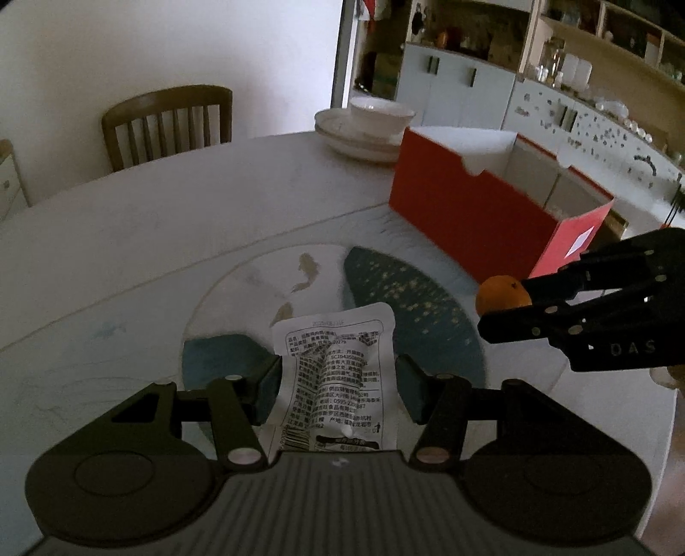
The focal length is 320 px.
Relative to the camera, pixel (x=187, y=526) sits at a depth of 3.6 cm.
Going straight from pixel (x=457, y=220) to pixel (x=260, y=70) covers 108.8 cm.
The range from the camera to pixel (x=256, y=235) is 33.7 cm.
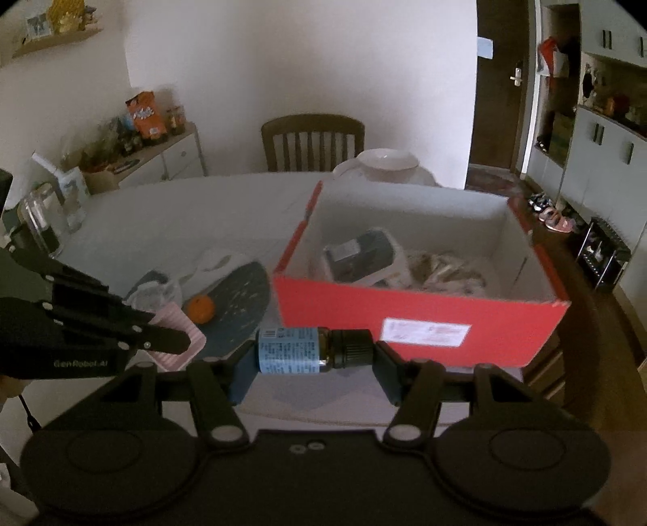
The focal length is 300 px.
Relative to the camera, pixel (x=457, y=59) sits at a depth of 91.2 cm.
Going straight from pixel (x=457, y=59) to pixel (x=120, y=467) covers 142.7 cm.
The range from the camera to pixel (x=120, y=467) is 3.8 cm.
